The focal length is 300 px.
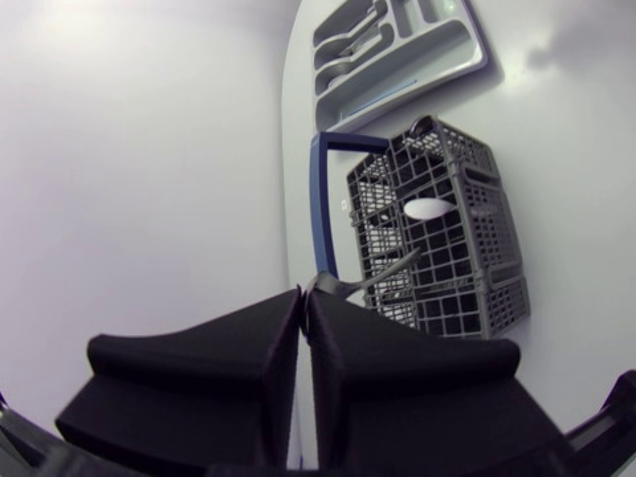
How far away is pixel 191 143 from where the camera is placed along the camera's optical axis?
27.86 inches

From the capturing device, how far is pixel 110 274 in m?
0.564

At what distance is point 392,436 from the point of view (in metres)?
0.032

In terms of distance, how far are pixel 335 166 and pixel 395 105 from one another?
0.675 ft

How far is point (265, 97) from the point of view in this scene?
2.763ft

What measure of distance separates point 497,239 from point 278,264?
599mm

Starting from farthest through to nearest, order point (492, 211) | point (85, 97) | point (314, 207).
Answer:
point (85, 97)
point (492, 211)
point (314, 207)

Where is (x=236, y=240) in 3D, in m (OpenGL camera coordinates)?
(-0.205, -0.006, -0.738)

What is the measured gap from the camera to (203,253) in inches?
27.13

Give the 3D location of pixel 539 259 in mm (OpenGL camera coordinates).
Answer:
(240, -27, -260)

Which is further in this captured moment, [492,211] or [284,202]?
[284,202]

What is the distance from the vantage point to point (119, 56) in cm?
61.1

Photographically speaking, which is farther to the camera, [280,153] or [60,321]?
[280,153]

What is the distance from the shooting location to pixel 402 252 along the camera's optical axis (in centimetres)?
29.4

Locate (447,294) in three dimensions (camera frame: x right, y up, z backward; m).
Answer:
(0.113, -0.050, -0.243)

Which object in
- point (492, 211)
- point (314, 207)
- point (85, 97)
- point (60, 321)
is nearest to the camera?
point (314, 207)

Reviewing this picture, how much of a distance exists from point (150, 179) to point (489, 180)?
699 mm

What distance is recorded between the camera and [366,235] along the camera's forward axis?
0.338 meters

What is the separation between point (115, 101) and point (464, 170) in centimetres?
81.5

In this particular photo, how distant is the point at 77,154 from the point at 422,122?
75.1 centimetres

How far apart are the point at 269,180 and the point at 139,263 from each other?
40.8 cm

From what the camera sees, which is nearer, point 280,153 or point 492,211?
point 492,211

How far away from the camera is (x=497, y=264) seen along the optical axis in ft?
0.828
